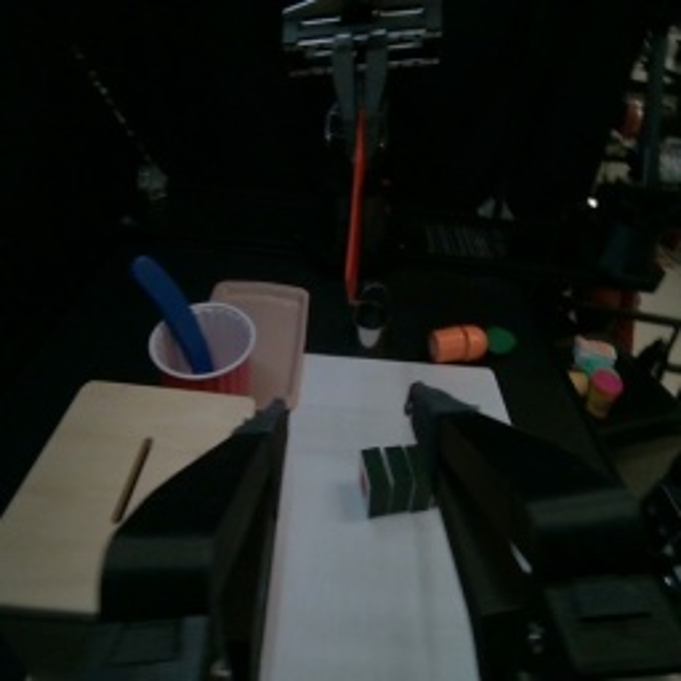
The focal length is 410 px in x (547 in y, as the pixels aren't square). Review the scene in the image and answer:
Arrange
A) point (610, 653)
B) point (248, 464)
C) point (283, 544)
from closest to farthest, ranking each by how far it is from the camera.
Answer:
point (610, 653) → point (248, 464) → point (283, 544)

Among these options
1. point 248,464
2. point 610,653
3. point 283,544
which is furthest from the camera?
point 283,544

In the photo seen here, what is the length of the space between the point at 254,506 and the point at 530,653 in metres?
0.065

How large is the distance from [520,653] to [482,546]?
0.029 metres

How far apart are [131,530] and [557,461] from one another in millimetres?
86

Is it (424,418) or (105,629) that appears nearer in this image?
(105,629)

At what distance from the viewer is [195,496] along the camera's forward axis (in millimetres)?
87

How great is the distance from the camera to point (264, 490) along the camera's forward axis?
0.380 ft

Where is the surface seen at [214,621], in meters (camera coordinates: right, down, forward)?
(-0.023, 0.038, 0.074)

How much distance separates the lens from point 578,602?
0.226 ft

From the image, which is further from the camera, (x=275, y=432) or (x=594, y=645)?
(x=275, y=432)

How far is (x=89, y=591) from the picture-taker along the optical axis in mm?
213

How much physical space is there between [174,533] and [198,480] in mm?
17

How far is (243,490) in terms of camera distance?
9.4cm

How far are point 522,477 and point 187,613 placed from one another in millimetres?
66

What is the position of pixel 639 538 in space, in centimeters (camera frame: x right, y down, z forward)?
(5.2, 2.6, 7.0)

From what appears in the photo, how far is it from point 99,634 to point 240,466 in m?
0.036

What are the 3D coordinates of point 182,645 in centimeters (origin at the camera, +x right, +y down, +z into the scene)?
(-2.7, 3.8, 6.8)

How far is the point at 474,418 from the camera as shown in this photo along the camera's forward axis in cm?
10.8

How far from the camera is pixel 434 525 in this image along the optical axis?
38.5cm

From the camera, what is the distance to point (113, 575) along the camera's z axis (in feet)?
0.230

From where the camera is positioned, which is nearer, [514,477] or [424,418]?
[514,477]

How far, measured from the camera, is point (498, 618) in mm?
99
